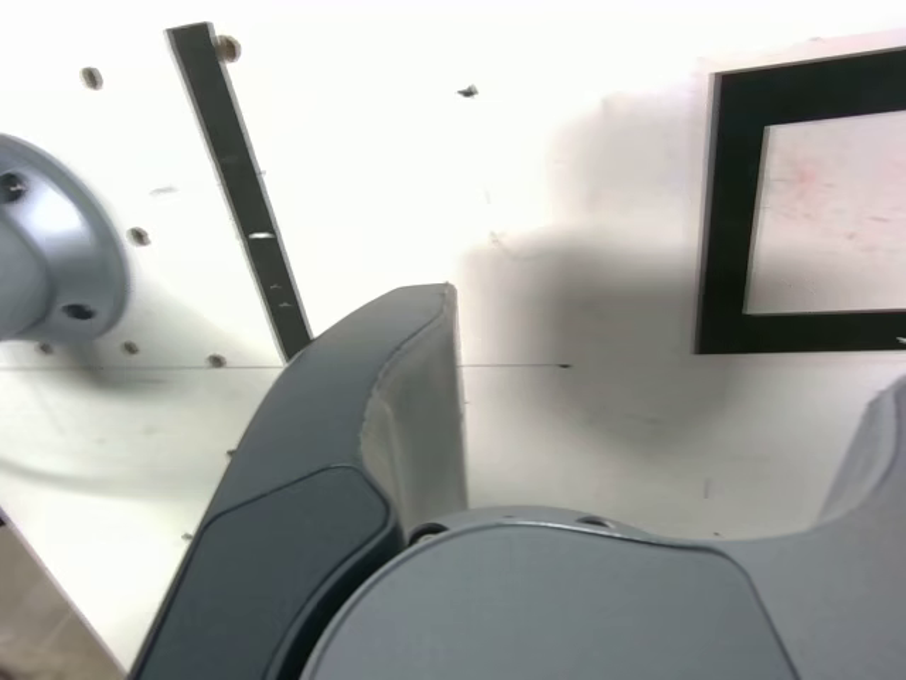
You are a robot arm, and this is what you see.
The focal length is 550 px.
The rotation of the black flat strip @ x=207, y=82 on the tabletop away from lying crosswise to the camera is 80°.
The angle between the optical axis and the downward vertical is 33°.
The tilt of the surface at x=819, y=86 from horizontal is 1°.
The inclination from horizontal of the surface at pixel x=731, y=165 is 0°.
